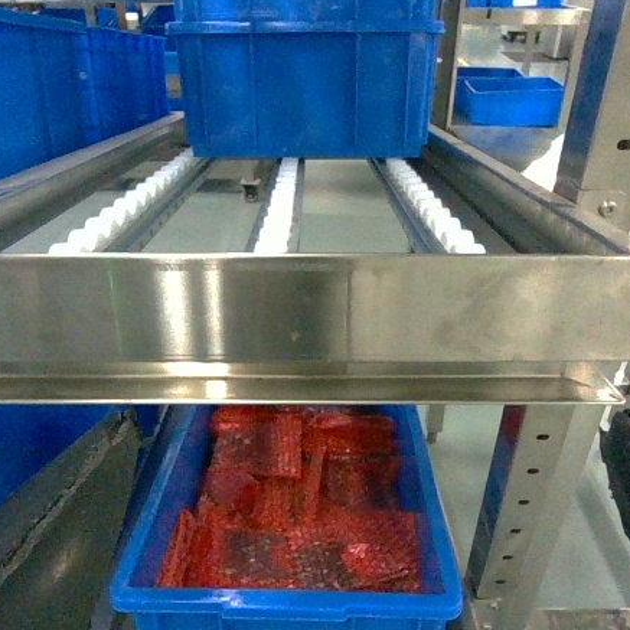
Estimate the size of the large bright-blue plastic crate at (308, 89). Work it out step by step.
Real span ≈ 32.5 cm
Endpoints: (184, 91), (432, 88)
Span in the image = √((432 − 184)² + (91 − 88)²) = 248 px
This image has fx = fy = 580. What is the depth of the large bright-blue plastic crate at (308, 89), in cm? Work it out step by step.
Distance from the camera = focal length × real span ÷ span in the image = 580 × 32.5 ÷ 248 = 76.0 cm
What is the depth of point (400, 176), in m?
0.688
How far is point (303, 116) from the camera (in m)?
0.767
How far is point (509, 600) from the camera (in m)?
0.720
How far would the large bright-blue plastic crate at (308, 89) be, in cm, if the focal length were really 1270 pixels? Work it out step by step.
Distance from the camera = focal length × real span ÷ span in the image = 1270 × 32.5 ÷ 248 = 166.4 cm
